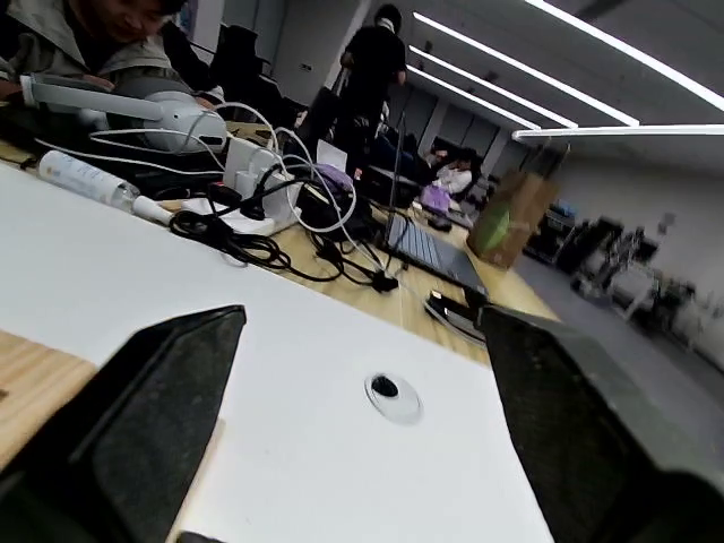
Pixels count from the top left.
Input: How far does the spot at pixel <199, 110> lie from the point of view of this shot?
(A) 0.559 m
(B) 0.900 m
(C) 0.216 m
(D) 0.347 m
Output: (A)
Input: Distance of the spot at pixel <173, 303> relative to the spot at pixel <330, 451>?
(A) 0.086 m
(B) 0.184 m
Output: (B)
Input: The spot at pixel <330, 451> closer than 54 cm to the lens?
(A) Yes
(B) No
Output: (A)
